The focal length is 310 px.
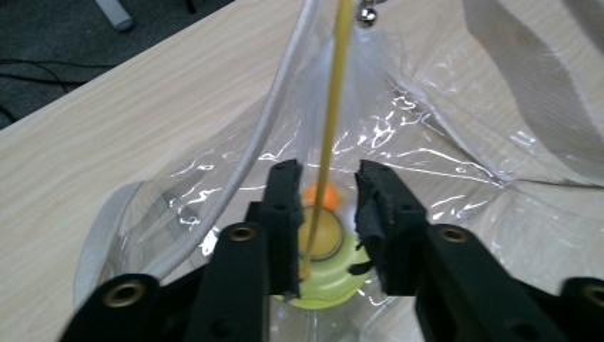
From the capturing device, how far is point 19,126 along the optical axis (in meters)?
0.292

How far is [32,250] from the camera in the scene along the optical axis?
24.9cm

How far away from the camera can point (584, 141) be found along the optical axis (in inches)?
4.75

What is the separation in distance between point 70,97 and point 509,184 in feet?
1.389

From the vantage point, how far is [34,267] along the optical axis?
24.4cm

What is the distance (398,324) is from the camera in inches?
9.13

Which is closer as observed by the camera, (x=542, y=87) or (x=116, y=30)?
(x=542, y=87)

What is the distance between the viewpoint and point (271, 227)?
7.8 centimetres

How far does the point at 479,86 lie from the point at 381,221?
0.291 metres

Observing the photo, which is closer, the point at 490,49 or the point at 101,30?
the point at 490,49

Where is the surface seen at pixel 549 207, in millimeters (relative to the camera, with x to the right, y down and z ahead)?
(214, 31, 266)

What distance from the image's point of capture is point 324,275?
0.631 ft

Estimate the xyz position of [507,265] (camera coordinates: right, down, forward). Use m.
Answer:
(0.166, 0.076, 0.248)

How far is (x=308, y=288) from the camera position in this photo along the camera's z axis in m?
0.192

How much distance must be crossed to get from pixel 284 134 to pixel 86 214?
183mm

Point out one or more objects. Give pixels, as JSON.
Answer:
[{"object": "thin yellow strip", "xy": [335, 107]}, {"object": "white cord", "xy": [262, 136]}]

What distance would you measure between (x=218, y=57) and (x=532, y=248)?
34.0cm

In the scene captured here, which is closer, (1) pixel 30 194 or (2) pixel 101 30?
(1) pixel 30 194
